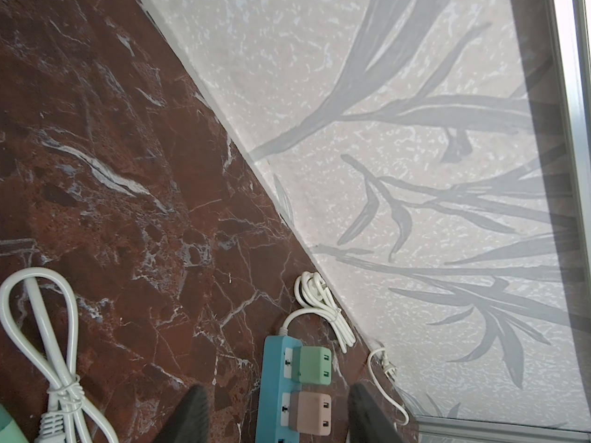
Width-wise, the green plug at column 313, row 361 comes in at 5.0 cm.
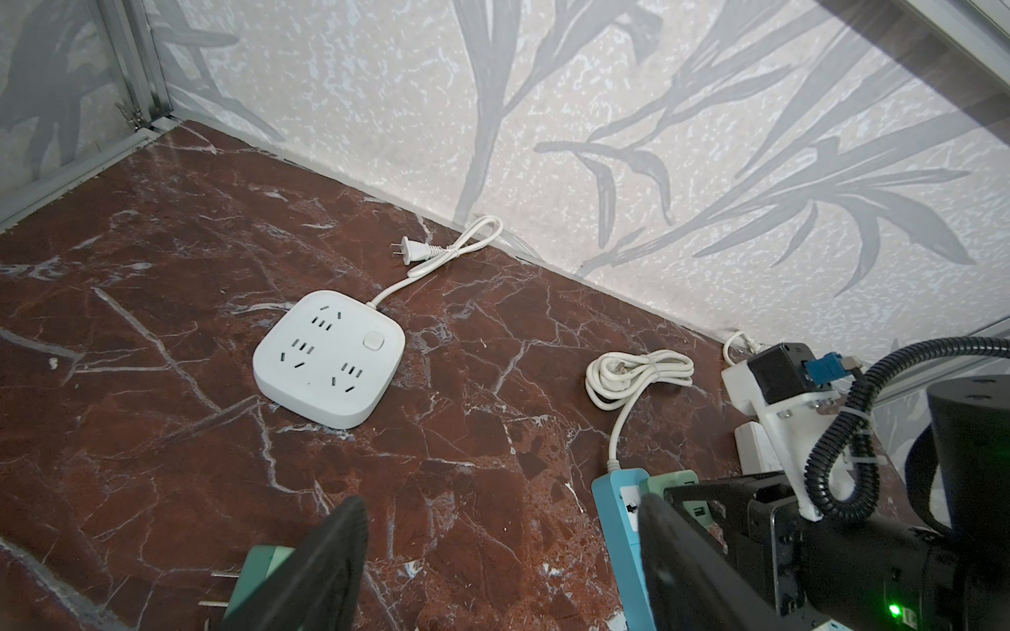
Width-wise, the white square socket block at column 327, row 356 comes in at 10.1 cm.
